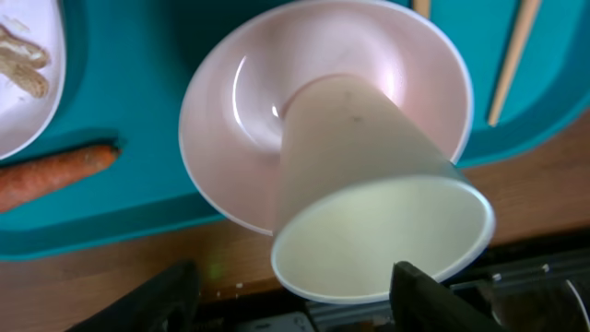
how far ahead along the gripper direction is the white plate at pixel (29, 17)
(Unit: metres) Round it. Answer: 0.07
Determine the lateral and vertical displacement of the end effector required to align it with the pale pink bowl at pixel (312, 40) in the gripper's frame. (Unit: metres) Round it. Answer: right by 0.01 and up by 0.06
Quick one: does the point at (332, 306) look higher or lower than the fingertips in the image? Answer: lower
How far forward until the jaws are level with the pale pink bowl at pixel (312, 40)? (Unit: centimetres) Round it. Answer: 8
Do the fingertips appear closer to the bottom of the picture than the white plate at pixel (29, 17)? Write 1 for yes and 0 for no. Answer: 1
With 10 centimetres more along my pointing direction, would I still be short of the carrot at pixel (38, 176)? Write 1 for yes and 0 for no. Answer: 0
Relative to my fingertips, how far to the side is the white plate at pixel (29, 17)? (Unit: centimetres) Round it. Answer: left by 11
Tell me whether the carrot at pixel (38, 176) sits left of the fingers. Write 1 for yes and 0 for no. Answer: 1
